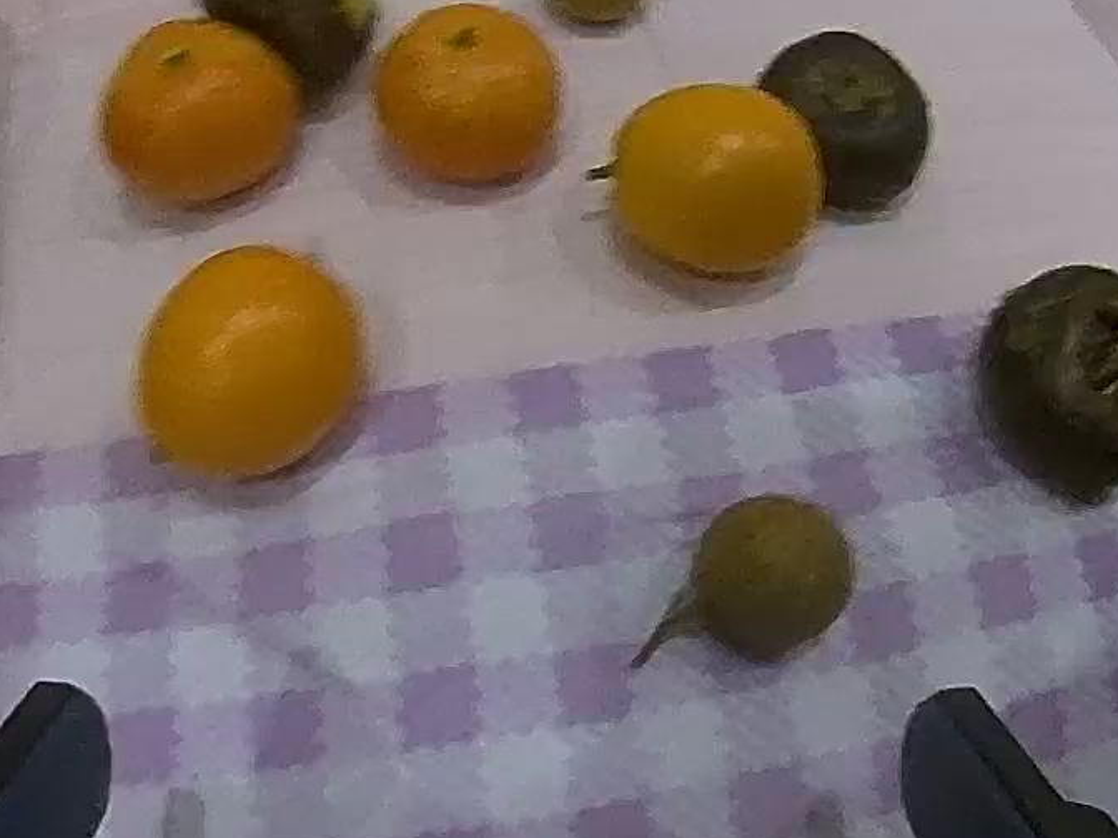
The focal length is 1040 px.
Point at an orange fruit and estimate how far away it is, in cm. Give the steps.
Position in the image: (253, 340)
Opposite edges: (250, 246), (250, 478)
Size in pixels = 478 - 246 = 232 px
Actual size ≈ 3.8 cm
Distance = focal length * actual size / size in pixels = 1040 * 3.8 / 232 = 17.0 cm
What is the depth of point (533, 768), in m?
0.16
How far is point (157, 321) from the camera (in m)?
0.16
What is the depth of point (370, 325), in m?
0.20
